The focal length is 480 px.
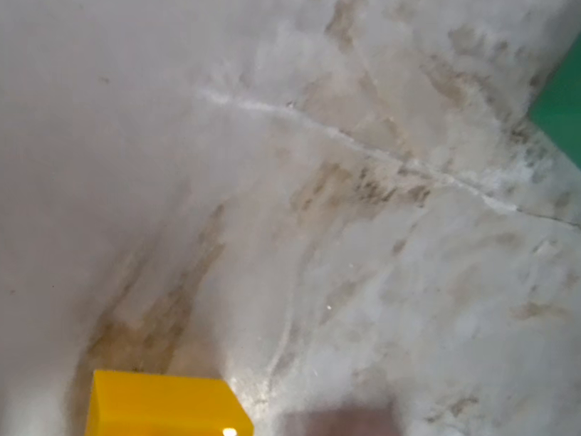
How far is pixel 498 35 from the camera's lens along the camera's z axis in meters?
0.126

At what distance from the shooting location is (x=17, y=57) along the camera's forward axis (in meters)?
0.079

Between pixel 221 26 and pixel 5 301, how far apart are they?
0.068 m

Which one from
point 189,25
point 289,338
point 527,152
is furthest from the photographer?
point 527,152

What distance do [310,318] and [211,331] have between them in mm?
24

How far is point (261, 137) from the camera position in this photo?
105 millimetres

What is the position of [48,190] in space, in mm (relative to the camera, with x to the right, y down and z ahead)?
(-47, -5, 85)

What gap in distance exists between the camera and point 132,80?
9.0cm

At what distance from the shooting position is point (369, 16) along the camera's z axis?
0.111 meters

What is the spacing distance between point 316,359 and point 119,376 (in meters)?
0.049

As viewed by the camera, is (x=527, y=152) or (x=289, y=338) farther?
(x=527, y=152)

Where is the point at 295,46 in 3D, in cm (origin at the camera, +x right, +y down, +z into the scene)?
(0.0, -3.3, 10.4)

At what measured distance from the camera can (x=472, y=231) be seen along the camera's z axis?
0.441 feet

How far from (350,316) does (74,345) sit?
66 mm

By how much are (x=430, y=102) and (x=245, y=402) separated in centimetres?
7.7

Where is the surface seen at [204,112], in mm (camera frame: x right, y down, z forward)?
(-18, -20, 98)

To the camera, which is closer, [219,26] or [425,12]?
[219,26]

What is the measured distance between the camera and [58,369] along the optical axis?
3.63 inches

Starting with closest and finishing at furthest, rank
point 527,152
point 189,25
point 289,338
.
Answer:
point 189,25 < point 289,338 < point 527,152

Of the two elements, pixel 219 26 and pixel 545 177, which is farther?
pixel 545 177

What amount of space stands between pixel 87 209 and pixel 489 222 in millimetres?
98

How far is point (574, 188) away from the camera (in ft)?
0.479

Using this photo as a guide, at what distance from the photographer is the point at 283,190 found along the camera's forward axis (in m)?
0.109
